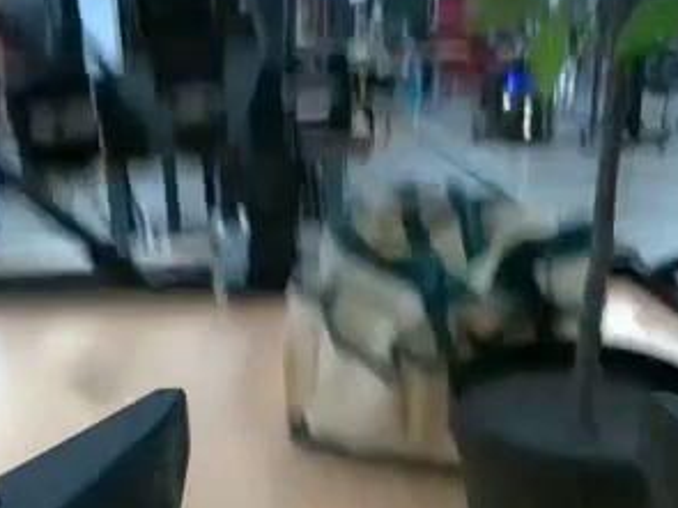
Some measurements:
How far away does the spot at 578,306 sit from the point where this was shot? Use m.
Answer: 0.384 m
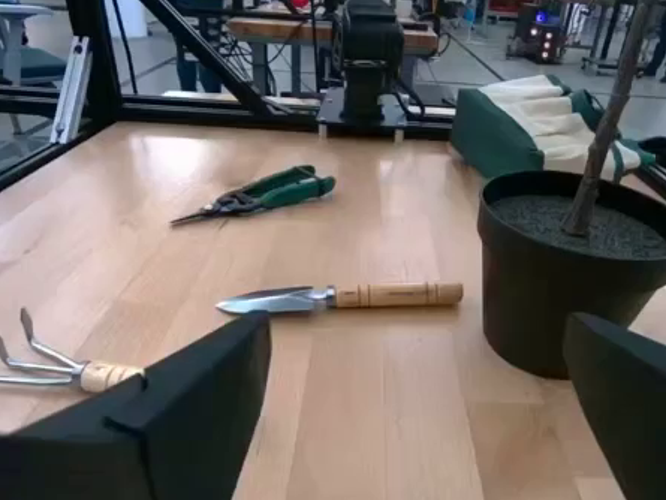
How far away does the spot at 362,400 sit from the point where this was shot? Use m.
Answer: 0.271 m
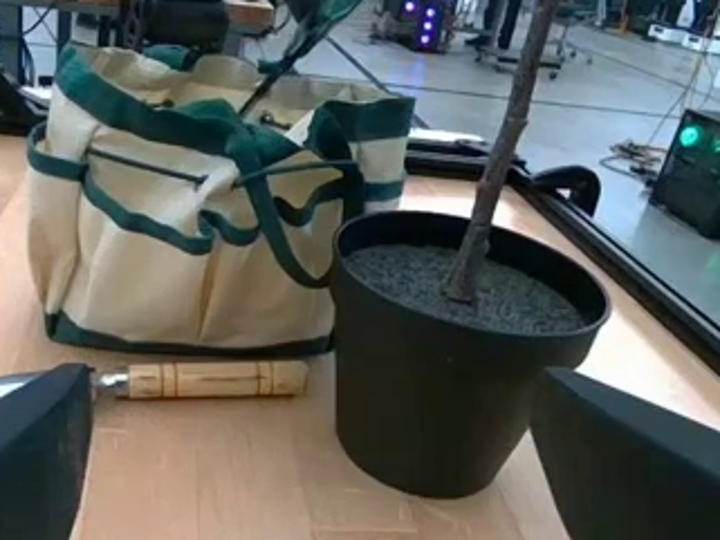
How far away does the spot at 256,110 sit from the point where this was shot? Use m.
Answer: 0.412 m
